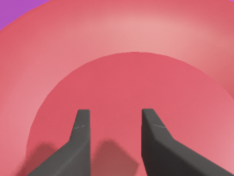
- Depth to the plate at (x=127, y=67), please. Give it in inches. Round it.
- About 7 in
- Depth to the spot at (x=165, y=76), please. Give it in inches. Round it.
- About 7 in
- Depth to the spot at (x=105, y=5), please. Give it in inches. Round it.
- About 8 in
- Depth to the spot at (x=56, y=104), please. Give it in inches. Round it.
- About 7 in
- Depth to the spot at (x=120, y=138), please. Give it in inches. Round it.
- About 7 in
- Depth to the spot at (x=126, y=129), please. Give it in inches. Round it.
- About 7 in
